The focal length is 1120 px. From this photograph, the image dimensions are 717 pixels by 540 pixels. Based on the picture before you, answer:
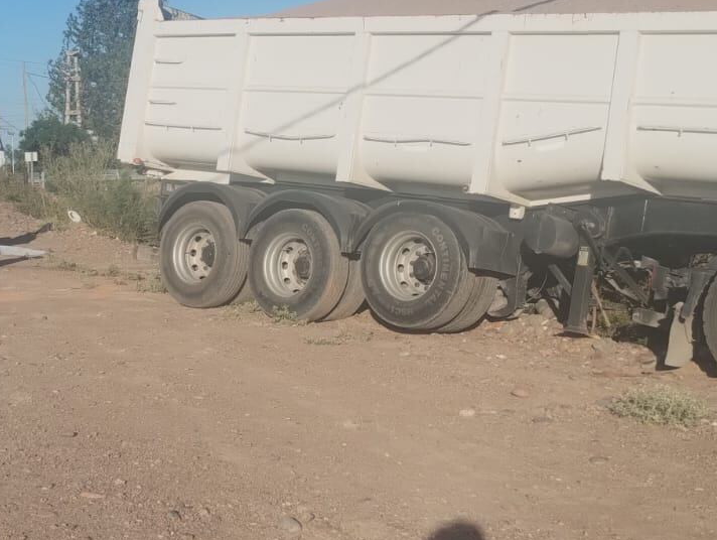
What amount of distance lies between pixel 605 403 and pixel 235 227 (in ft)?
15.2

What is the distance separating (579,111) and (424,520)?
15.3 feet

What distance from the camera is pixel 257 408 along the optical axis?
24.0 ft

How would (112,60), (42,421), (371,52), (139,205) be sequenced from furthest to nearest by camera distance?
(112,60) > (139,205) > (371,52) > (42,421)

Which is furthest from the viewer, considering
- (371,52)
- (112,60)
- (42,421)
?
(112,60)

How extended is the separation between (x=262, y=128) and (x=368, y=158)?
1.32 metres

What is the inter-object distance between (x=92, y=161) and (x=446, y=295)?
457 inches

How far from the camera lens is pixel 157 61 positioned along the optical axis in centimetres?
1186

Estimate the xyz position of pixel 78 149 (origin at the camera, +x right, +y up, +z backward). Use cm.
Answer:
(-516, 221, -2021)

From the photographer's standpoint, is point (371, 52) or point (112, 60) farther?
point (112, 60)

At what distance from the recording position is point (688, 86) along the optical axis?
8.52 m

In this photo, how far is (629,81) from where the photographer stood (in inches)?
345

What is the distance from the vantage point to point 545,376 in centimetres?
863

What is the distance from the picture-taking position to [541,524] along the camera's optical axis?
535 cm

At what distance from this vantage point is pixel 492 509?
5544 mm

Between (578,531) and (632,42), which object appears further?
(632,42)

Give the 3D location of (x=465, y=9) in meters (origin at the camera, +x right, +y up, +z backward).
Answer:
(2.29, 5.58, -23.90)

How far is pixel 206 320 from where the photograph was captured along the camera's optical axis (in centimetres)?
1078

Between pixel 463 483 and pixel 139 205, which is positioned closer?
pixel 463 483

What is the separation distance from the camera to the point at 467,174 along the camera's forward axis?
974 centimetres

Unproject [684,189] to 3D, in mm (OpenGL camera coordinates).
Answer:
(2473, 625, -8785)

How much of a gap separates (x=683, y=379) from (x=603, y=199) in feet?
5.13

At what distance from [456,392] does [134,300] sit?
5.14m
